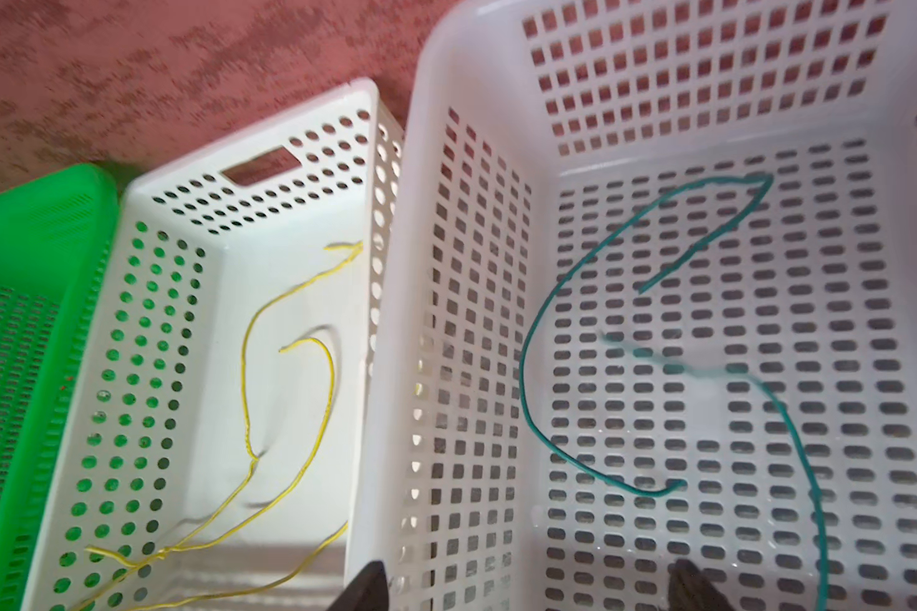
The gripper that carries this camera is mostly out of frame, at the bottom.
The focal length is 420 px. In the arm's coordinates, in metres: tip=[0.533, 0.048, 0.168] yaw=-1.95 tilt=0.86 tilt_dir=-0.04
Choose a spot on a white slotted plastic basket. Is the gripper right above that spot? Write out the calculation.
White slotted plastic basket: pixel (706, 64)
Going straight down, the gripper lands at: (619, 544)
Offset right in the image ≈ 0.070 m
Offset up in the image ≈ 0.223 m
Image right, in the arm's axes = (cos(yaw), sin(yaw)) = (cos(-1.95), sin(-1.95)) = (-0.370, -0.929)
Image up, in the arm's axes = (-sin(yaw), cos(yaw)) = (0.929, -0.370)
Move = offset right × image right + offset up × image up = 0.070 × (-0.370, -0.929) + 0.223 × (0.929, -0.370) = (0.181, -0.148) m
Goal = tip + move = (0.533, 0.048) + (0.181, -0.148) = (0.714, -0.100) m
Distance to move = √(0.181² + (-0.148)²) = 0.234 m
Lined up (within 0.02 m)? 0.234 ≥ 0.02, so no
